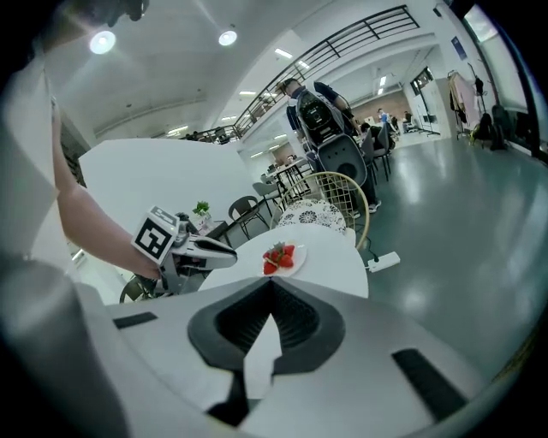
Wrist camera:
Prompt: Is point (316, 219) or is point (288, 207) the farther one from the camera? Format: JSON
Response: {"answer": "point (288, 207)"}

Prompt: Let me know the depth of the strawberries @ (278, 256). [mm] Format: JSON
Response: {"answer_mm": 306}

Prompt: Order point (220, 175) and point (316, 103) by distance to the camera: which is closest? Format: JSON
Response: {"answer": "point (316, 103)"}

